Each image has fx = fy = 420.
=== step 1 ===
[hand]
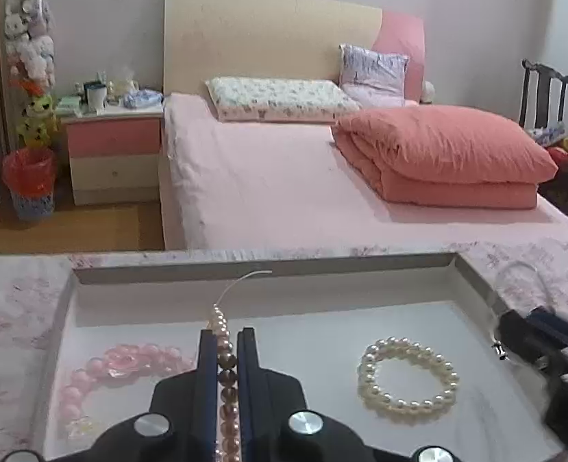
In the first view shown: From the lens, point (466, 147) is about 120 cm away.
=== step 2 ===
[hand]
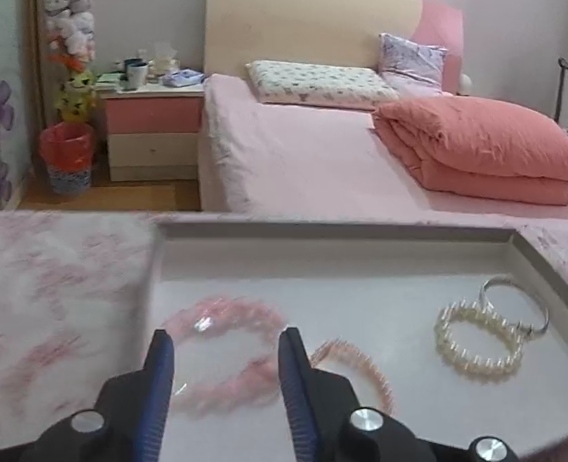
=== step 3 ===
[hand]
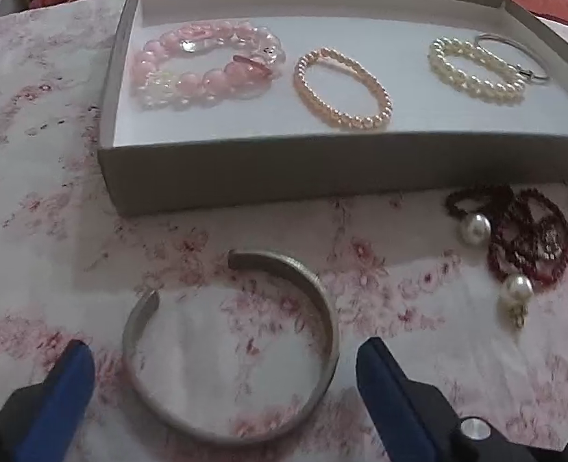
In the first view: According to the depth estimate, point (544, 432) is 23 cm from the camera.
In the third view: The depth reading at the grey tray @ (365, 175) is 16 cm.
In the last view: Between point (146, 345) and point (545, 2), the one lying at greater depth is point (545, 2).
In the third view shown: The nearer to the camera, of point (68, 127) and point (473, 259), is point (473, 259).
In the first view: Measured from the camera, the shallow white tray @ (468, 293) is 34 cm away.
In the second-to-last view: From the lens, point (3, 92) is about 143 cm away.
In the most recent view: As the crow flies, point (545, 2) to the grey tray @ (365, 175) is 137 cm.
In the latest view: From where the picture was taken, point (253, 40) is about 24 cm away.
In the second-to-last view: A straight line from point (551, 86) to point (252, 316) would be 325 cm long.
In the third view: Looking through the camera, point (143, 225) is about 15 cm away.
